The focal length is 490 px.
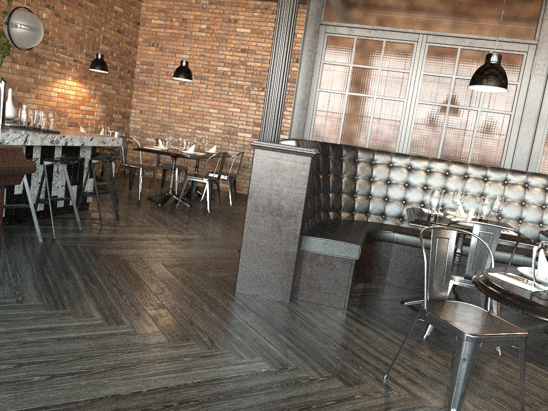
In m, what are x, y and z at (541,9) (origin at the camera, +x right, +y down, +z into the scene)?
(2.65, -1.95, 4.81)

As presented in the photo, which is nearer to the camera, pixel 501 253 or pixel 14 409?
pixel 14 409

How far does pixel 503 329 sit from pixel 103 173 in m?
7.73

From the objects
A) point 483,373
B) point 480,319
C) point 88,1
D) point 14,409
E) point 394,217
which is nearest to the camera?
point 14,409

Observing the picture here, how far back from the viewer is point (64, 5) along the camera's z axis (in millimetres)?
7338

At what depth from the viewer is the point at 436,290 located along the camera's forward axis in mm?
2681

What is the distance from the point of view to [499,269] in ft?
7.40

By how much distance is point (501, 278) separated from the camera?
81.1 inches

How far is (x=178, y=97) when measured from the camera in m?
9.37

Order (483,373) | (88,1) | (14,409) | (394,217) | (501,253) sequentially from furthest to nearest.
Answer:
(88,1) → (394,217) → (501,253) → (483,373) → (14,409)

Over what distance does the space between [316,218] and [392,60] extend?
2.11 meters

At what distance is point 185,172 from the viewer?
8185 millimetres

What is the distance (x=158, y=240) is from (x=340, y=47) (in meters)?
2.84

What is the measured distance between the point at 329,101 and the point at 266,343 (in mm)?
3284

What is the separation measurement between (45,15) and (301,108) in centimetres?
420

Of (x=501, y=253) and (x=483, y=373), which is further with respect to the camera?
(x=501, y=253)

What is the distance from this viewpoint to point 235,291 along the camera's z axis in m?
3.71

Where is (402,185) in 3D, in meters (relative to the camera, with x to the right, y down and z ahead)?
(1.28, -0.20, 4.85)

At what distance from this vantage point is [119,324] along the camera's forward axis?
286cm

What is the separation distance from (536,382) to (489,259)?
0.76m

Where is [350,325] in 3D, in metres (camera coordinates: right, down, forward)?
(0.52, 0.83, 3.35)

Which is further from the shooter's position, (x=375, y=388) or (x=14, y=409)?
(x=375, y=388)

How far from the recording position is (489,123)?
5060 millimetres
